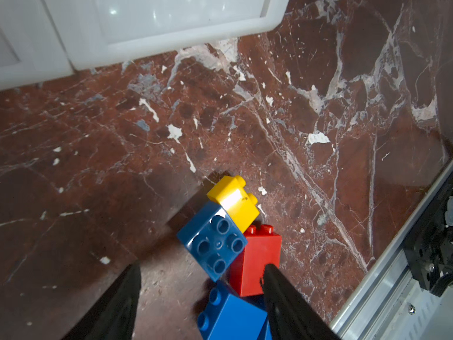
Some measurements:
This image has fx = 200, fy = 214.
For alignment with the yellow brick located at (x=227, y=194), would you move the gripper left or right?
right
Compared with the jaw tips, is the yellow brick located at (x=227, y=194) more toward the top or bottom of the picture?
top
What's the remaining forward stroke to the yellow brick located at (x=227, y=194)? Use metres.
roughly 0.044 m
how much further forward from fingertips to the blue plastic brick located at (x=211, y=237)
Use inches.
roughly 1.0 in
